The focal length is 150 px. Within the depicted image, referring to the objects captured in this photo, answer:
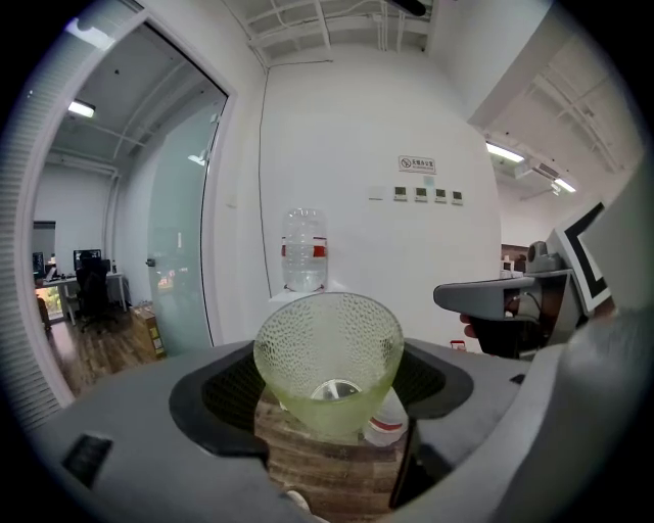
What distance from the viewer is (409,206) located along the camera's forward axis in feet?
2.91

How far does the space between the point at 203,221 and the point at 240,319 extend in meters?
0.78

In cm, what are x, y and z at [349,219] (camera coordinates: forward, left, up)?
(95.1, -14.0, 27.5)

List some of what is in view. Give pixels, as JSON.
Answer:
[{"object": "inverted clear bottle", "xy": [304, 250]}, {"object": "glass door", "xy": [179, 236]}]

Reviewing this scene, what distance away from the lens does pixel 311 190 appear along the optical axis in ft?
3.19

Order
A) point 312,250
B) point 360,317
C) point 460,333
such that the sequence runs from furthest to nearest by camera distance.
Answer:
point 460,333, point 312,250, point 360,317

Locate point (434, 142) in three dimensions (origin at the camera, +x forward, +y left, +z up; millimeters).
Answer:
(812, -773, 869)

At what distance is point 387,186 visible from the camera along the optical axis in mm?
897

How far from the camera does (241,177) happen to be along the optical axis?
104.0 cm

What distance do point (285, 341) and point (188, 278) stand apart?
3.901 feet

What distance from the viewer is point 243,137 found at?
3.187 feet

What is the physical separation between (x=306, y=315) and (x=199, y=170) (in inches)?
50.72

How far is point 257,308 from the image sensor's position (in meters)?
1.08

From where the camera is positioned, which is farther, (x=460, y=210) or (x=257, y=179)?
(x=257, y=179)

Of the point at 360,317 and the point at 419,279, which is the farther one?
the point at 419,279

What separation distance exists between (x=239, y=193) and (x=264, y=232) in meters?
0.40

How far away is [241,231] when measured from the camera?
3.482ft

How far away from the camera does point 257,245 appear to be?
3.435ft
